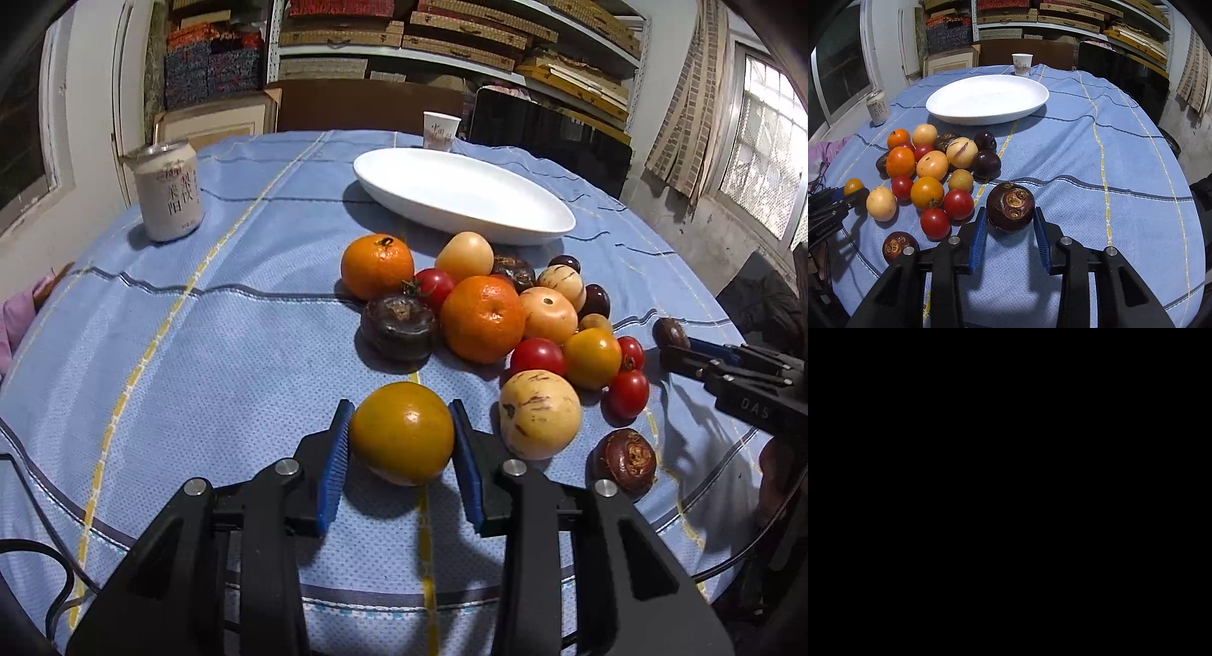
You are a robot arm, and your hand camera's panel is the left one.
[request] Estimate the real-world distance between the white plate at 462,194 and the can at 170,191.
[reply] about 32.2 cm
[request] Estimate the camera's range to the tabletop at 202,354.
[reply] about 14.8 cm
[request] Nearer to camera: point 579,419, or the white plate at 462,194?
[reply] point 579,419
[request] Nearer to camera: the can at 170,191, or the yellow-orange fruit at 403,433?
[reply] the yellow-orange fruit
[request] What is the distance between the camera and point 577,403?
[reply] about 11.7 cm
